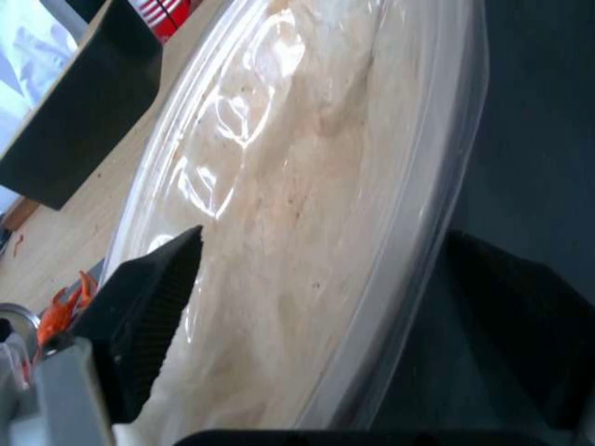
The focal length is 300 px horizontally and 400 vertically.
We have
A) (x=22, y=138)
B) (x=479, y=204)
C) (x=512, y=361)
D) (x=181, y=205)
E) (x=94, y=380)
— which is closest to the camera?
(x=94, y=380)

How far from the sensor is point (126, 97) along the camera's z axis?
1.176 feet

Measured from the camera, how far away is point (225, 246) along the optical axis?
0.17 m

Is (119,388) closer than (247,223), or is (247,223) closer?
(119,388)

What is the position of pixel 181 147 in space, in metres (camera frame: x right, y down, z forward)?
(-0.062, -0.031, 0.160)

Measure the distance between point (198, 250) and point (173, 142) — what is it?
0.06 m

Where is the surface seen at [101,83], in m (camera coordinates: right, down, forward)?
(-0.224, -0.121, 0.340)

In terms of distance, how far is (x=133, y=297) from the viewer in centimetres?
8.0

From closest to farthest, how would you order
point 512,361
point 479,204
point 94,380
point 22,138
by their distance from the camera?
point 94,380 → point 512,361 → point 479,204 → point 22,138

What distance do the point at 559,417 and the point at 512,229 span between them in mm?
57

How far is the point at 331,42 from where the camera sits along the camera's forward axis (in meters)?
0.15

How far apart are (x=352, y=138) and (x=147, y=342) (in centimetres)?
11.6

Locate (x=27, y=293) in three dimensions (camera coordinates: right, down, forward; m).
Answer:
(-0.350, 0.067, 0.385)

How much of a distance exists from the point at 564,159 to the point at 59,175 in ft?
1.66

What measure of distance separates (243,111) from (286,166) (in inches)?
1.32

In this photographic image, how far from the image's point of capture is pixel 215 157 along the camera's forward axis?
16.7 centimetres

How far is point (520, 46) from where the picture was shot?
13.8 centimetres

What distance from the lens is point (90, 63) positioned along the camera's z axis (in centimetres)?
32.5

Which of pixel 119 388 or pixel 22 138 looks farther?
pixel 22 138

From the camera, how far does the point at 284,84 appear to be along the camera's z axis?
6.61 inches

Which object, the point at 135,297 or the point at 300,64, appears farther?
the point at 300,64

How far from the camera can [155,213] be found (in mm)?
153

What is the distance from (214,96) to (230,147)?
22 millimetres
